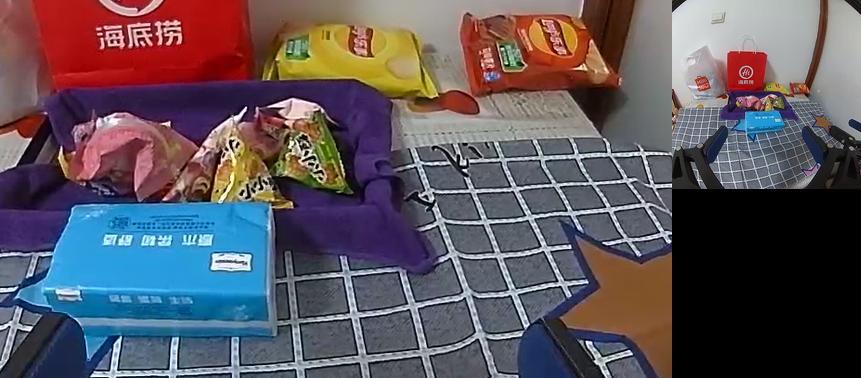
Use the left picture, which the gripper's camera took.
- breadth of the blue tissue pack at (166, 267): 3.7 inches
